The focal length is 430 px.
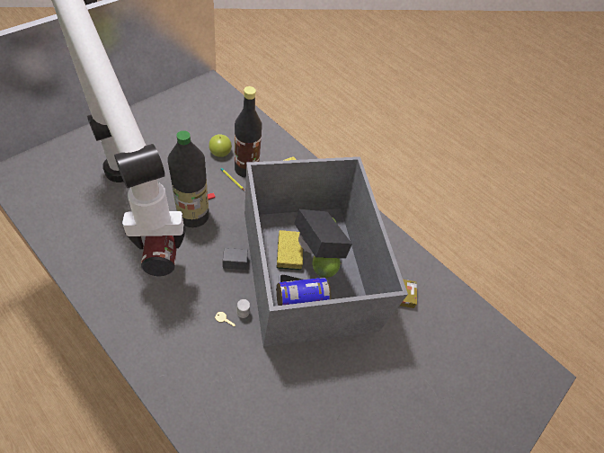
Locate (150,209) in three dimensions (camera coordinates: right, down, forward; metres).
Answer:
(-0.305, -0.034, 0.867)

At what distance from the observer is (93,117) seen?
108.8cm

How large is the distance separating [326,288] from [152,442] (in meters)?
0.978

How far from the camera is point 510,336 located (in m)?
1.151

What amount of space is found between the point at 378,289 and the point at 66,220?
2.794ft

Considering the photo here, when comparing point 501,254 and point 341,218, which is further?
point 501,254

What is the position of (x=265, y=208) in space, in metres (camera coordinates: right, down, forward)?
(-0.105, -0.053, 1.239)

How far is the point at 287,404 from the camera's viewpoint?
0.981 m

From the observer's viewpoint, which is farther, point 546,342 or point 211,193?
point 546,342

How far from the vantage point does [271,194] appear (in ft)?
3.912

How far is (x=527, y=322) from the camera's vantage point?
1.980 meters

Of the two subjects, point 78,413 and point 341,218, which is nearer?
point 341,218

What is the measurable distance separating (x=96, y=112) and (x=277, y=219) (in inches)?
21.44

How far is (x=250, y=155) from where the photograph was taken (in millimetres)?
1255

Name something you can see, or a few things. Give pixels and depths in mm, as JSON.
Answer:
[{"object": "can", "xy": [303, 291], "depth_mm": 1007}, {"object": "box", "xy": [322, 234], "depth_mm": 1012}, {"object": "bottle", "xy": [189, 181], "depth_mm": 1046}]

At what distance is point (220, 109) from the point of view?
4.898 ft

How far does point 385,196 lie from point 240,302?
141.4cm

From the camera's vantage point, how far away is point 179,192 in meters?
1.087
